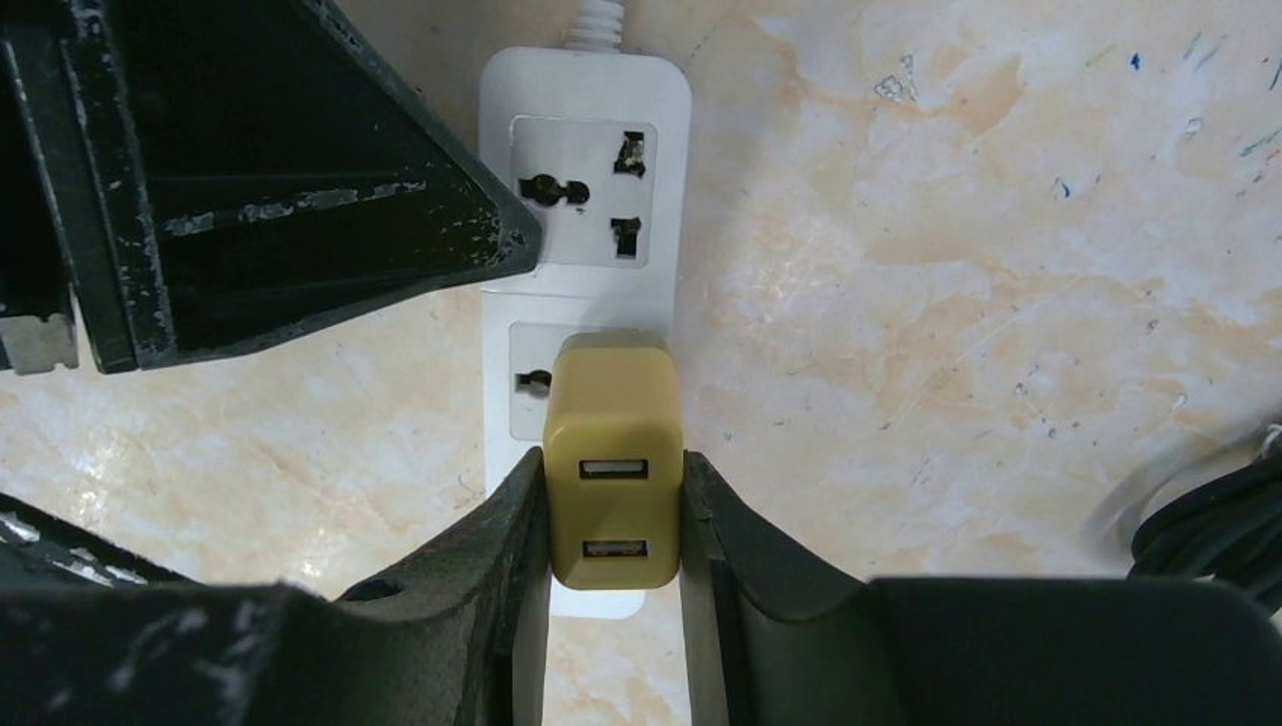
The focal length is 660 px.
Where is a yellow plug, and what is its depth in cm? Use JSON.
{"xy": [611, 430], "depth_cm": 11.7}
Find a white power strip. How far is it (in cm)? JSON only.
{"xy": [585, 112], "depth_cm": 14.7}
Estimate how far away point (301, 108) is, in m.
0.105
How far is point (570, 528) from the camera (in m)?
0.123
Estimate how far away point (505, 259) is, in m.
0.148
